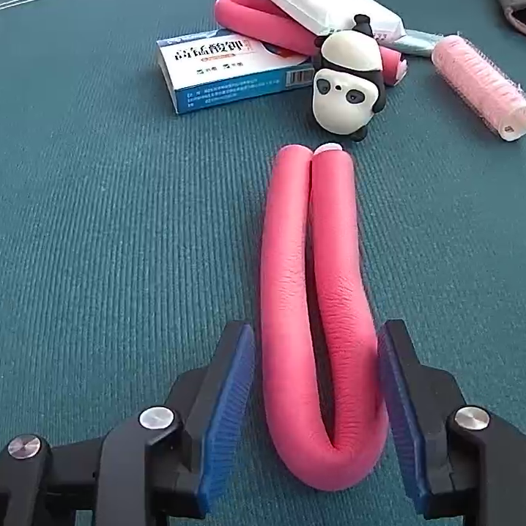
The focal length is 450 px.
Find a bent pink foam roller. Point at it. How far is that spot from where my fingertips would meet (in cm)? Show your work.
Where the fingertips would meet: pixel (314, 334), depth: about 13.1 cm
Bent pink foam roller: pixel (310, 185), depth: about 16.4 cm
Forward = object depth - fingertip depth = 16.4 - 13.1 = 3.3 cm
Right of the fingertips: about -0.2 cm
Down from the fingertips: about -4.6 cm
Straight-line distance = sqrt(forward^2 + right^2 + down^2) = sqrt(3.3^2 + (-0.2)^2 + (-4.6)^2) = 5.7 cm
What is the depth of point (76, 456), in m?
0.07
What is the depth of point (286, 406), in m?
0.11
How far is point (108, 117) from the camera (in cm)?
21.2
